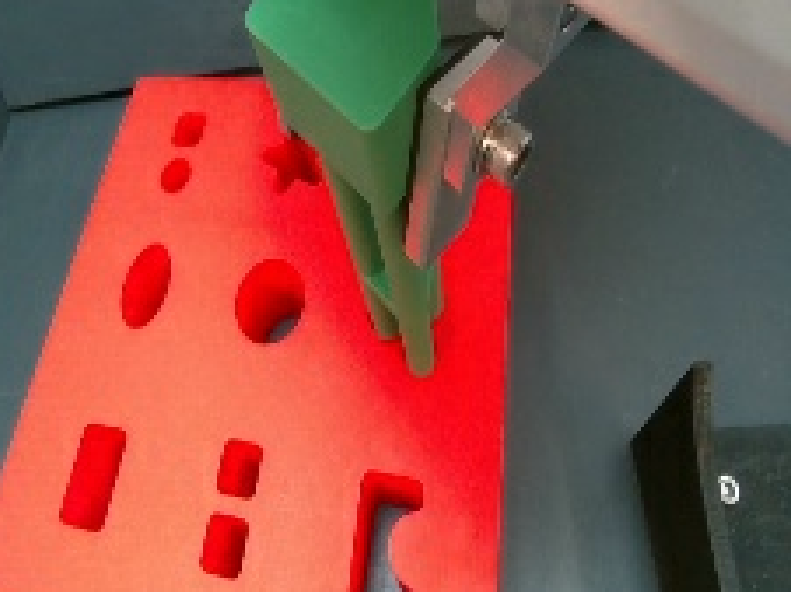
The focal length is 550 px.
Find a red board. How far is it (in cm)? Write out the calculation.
Pixel: (190, 478)
Opposite edges: (57, 317), (503, 463)
Span in the image = sqrt((503 - 57)^2 + (463 - 317)^2) = 469 px
Actual span: about 22.8 cm
Distance from the camera = focal length * actual span / span in the image = 550 * 22.8 / 469 = 26.7 cm
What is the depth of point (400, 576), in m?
0.215
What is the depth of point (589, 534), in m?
0.254
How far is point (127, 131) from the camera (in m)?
0.330
